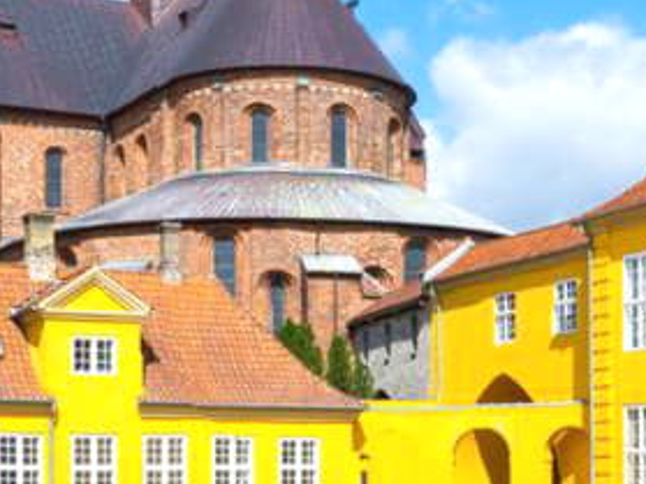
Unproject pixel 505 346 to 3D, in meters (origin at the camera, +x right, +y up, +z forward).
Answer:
(4.30, -2.45, 44.13)

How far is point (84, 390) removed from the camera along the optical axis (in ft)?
125

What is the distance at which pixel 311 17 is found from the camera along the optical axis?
217 feet

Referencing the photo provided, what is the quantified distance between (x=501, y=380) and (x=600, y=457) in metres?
7.14

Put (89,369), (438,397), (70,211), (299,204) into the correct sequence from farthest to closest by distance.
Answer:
(70,211), (299,204), (438,397), (89,369)

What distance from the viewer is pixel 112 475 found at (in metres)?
38.3

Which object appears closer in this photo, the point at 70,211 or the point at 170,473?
the point at 170,473

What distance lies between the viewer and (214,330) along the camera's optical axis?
41.2m

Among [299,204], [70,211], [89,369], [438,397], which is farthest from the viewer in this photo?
[70,211]

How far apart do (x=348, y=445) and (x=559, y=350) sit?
5086 millimetres

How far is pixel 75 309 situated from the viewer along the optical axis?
38195mm

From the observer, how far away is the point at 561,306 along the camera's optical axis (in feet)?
136

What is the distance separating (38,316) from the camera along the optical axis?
38043mm

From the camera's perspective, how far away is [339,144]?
65091mm

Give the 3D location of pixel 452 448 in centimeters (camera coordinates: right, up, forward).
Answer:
(288, -457, 4173)

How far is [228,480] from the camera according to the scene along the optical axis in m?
39.5

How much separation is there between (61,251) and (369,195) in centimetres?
1040

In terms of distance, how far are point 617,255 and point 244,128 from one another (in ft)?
93.3

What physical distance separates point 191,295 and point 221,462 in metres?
4.39

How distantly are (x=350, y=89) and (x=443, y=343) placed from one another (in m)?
19.7

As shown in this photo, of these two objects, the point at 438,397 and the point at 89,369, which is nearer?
the point at 89,369

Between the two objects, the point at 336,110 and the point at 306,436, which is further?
the point at 336,110

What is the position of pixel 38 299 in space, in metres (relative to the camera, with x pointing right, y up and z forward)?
(-5.75, -1.17, 38.01)
